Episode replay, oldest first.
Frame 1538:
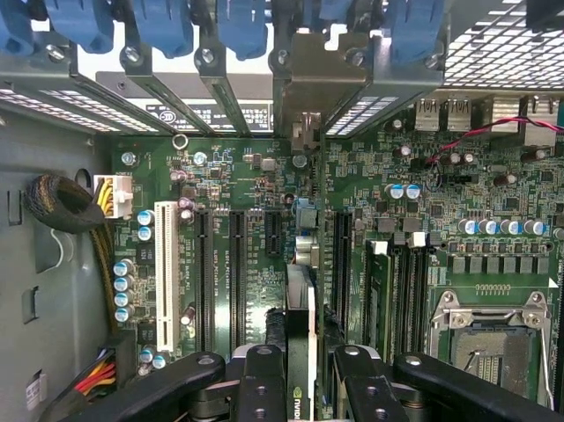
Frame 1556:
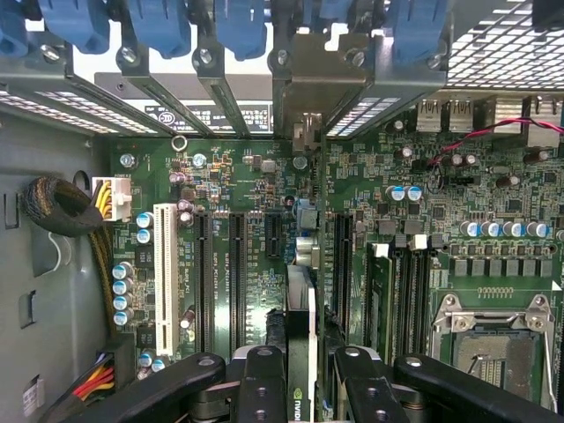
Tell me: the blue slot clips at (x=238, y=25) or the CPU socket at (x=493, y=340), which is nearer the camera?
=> blue slot clips
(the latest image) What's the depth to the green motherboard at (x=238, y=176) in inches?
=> 8.0
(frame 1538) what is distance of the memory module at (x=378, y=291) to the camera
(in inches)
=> 7.8
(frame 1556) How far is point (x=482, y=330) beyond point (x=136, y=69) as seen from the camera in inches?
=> 4.6
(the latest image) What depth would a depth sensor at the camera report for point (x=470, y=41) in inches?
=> 4.5
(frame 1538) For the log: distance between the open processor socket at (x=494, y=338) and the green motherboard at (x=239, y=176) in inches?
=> 7.3
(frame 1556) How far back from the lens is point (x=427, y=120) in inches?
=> 7.3
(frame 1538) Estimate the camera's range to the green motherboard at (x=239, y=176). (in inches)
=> 8.0
